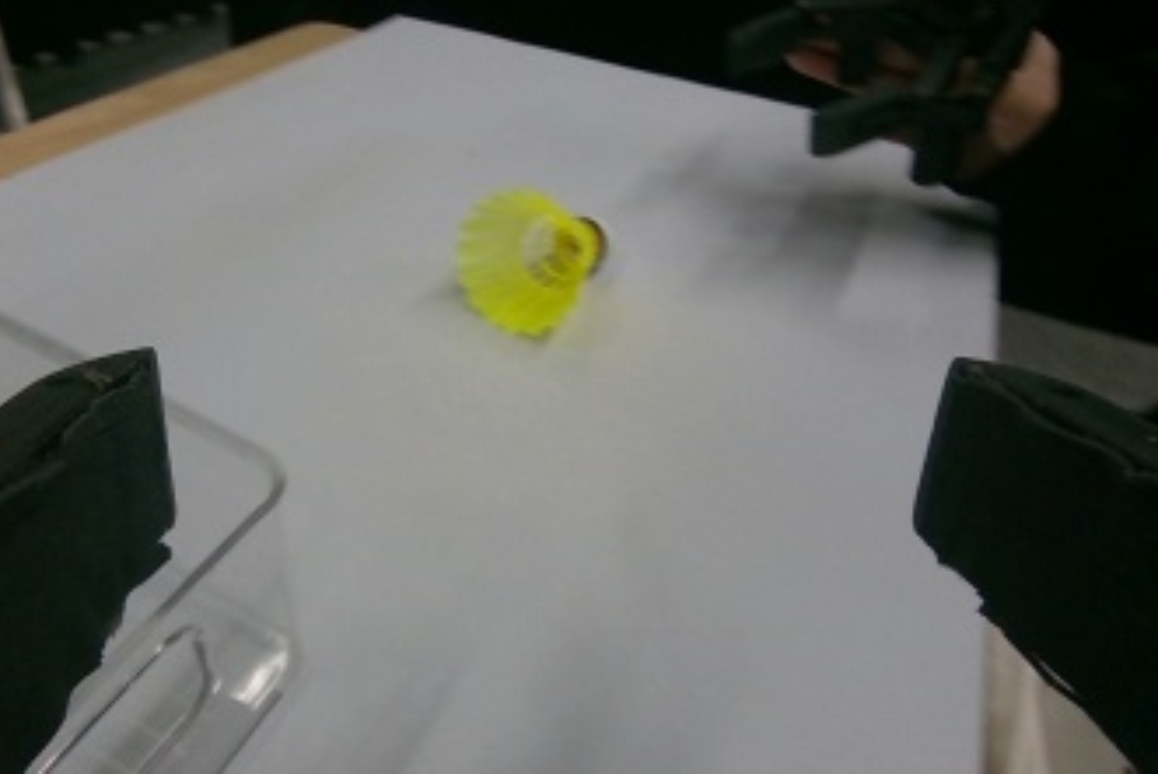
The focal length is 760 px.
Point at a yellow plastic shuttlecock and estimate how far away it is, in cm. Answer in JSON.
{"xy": [530, 250], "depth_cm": 35.2}
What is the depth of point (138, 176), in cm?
42.0
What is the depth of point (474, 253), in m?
0.35
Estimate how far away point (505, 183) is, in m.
0.45
